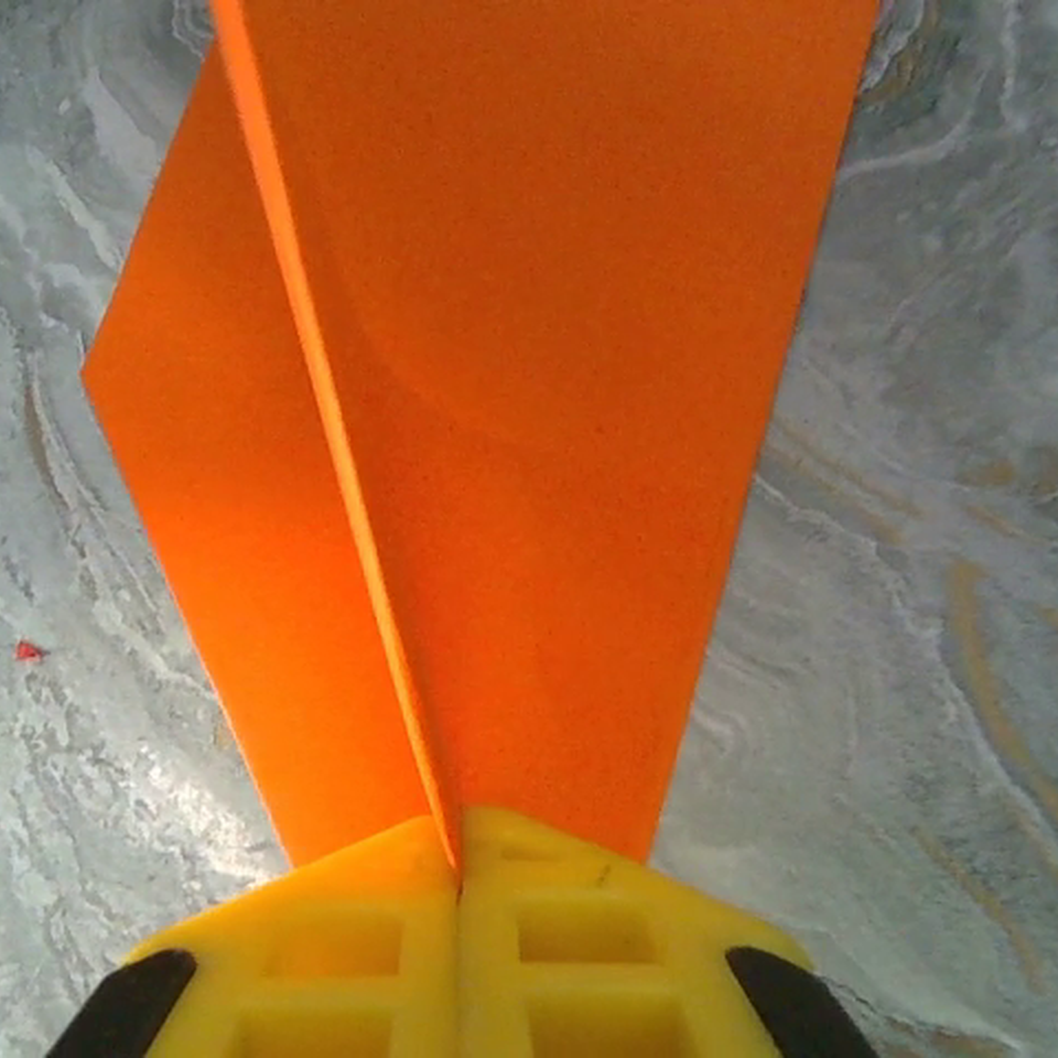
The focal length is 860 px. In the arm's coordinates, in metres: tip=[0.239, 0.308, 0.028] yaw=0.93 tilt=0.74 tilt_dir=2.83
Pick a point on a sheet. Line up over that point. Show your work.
Sheet: at (558, 331)
Going straight down, the gripper lands at: (487, 844)
Gap right in the image ≈ 0.013 m
Gap up in the image ≈ 0.063 m
Image right, in the arm's axes = (cos(yaw), sin(yaw)) = (cos(0.93), sin(0.93)) = (0.598, 0.802)
Image up, in the arm's axes = (-sin(yaw), cos(yaw)) = (-0.802, 0.598)
Move = gap right × image right + gap up × image up = 0.013 × (0.598, 0.802) + 0.063 × (-0.802, 0.598) = (-0.043, 0.048) m
Target = tip + move = (0.239, 0.308) + (-0.043, 0.048) = (0.196, 0.356) m
Length of the move = √((-0.043)² + 0.048²) = 0.064 m
Lined up before moving (within 0.02 m)? 0.064 ≥ 0.02, so no
